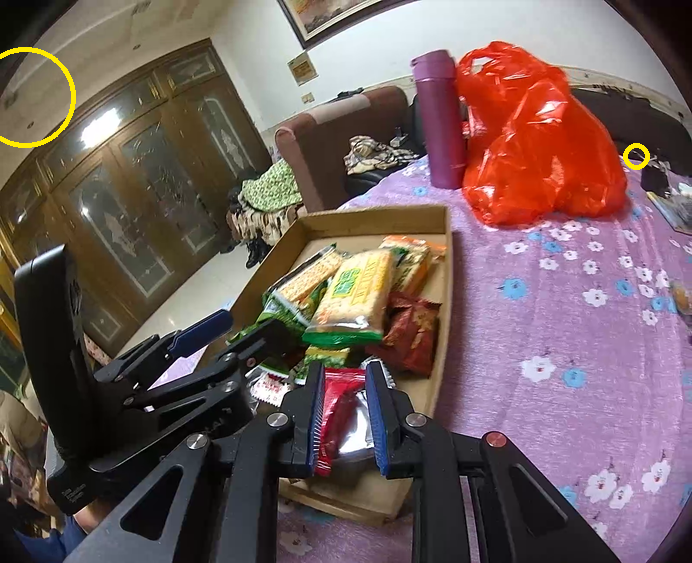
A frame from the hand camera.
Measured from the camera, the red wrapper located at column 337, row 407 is 14 centimeters away.
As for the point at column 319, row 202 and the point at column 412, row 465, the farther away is the point at column 319, row 202.
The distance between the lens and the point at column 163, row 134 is 198 centimeters.
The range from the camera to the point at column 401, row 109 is 143 centimeters.
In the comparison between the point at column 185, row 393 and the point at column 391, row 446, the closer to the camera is the point at column 391, row 446.
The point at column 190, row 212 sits 254 centimeters from the camera.
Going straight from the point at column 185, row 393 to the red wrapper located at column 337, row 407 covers 8 centimeters.
